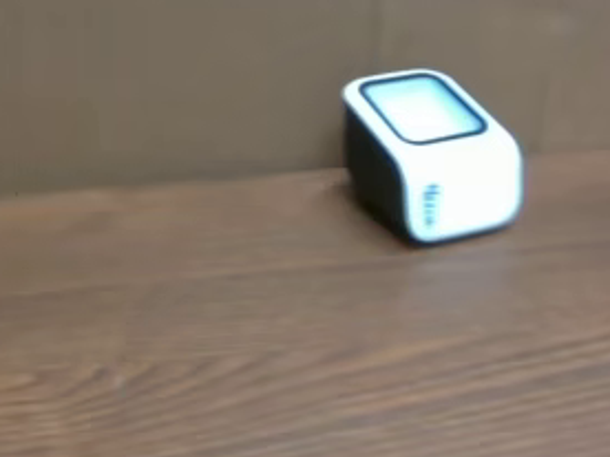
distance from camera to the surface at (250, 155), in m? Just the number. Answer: 0.633
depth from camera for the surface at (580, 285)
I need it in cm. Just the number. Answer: 47.0
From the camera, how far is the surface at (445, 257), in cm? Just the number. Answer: 50.1
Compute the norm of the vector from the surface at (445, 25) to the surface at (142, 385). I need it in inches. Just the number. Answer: 15.5
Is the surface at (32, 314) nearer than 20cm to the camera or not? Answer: No
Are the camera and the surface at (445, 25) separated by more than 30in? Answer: No
